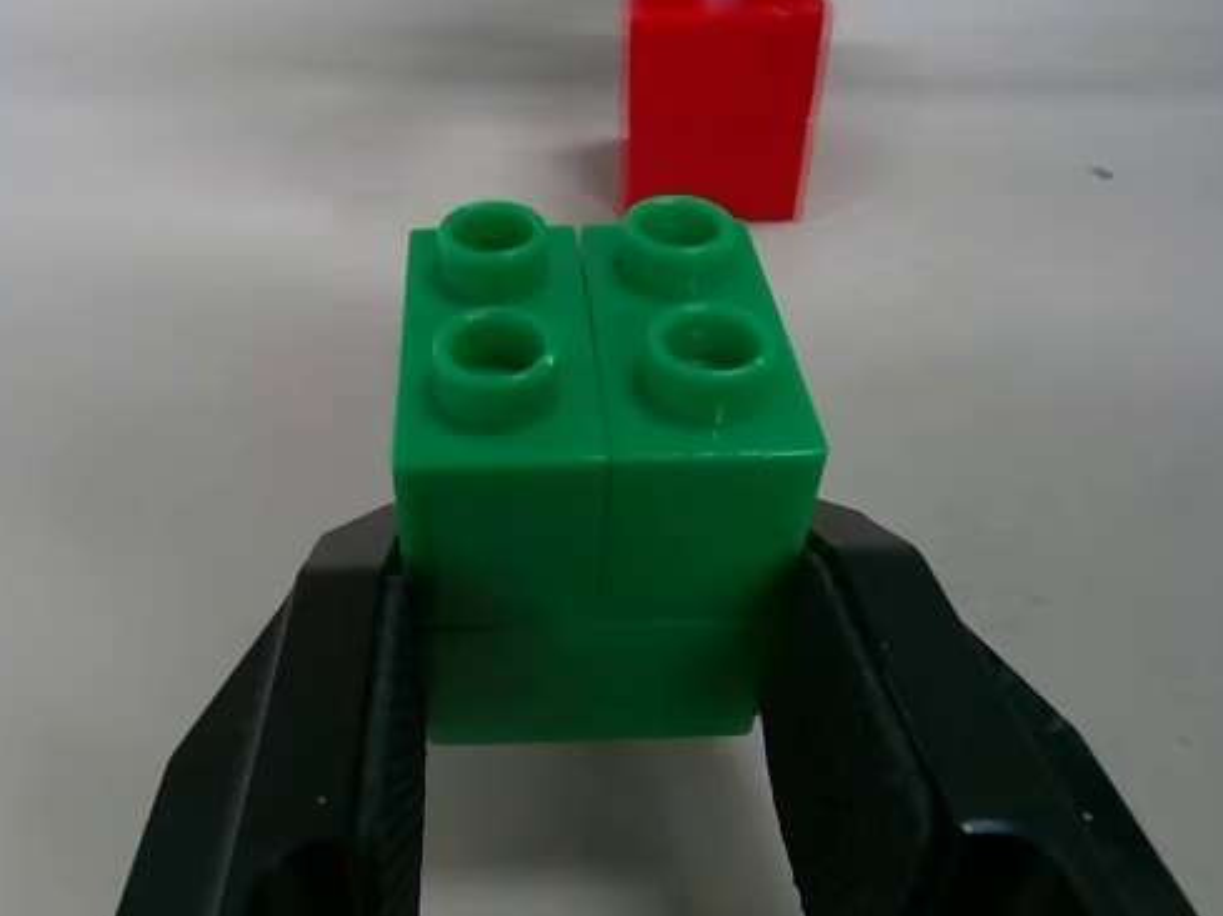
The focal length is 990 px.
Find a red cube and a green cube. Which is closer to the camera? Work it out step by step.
Red cube: pixel (724, 63), depth ≈ 16.6 cm
Green cube: pixel (606, 451), depth ≈ 7.3 cm
Depths: 7.3 < 16.6
Closer: green cube
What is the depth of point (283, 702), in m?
0.065
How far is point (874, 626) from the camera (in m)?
0.069
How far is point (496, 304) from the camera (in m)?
0.087
